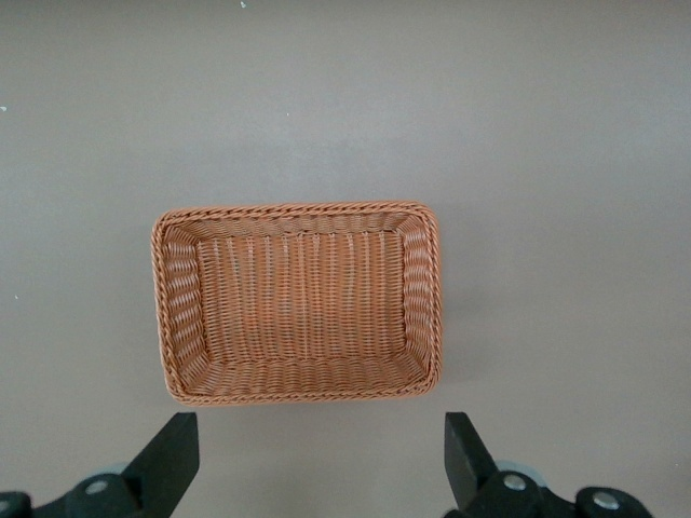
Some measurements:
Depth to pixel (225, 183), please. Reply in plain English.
The distance between the camera and pixel (225, 183) comes out to 547 mm.

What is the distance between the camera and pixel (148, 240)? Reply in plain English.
From where the picture was taken, pixel (148, 240) is about 551 mm away.

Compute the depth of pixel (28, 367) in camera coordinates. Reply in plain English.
The range from the camera to pixel (28, 367) is 564 mm.

